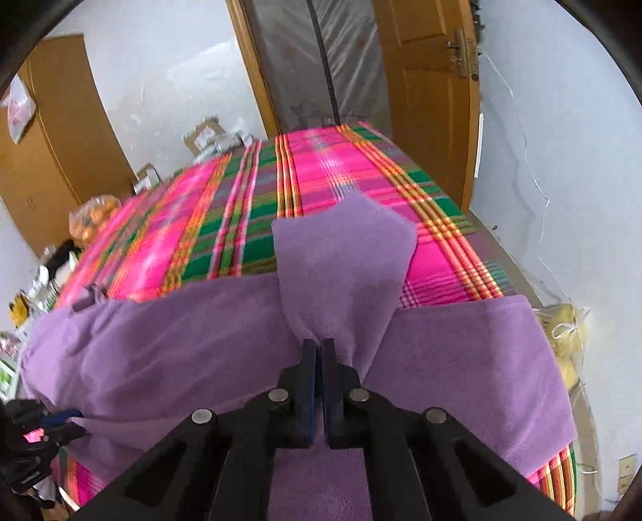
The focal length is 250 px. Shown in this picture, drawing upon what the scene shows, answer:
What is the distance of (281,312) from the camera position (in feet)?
0.569

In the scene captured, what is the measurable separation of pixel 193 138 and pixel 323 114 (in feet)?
2.870

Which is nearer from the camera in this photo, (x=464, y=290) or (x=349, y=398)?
(x=349, y=398)

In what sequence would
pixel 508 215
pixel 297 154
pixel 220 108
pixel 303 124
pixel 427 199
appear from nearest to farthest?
pixel 427 199, pixel 297 154, pixel 508 215, pixel 220 108, pixel 303 124

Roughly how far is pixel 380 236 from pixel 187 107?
1485 mm

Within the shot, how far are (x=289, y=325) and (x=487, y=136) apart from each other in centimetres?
125.2

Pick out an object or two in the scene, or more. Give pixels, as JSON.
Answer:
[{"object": "yellow bag", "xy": [570, 333]}, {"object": "wooden wardrobe", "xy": [52, 132]}]

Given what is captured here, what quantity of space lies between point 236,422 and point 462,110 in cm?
99.8

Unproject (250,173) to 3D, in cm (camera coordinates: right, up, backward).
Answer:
(-12.2, 19.3, -40.5)

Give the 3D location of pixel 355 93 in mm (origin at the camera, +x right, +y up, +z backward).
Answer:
(246, 1266, -1312)

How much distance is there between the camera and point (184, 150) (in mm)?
1200

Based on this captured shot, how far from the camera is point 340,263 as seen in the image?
0.616 ft

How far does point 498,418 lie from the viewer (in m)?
0.099

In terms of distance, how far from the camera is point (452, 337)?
13.9cm

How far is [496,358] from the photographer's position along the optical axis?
123mm

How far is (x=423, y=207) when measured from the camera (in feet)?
0.796

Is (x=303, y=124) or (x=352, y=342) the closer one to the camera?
(x=352, y=342)

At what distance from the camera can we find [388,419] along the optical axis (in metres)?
0.063
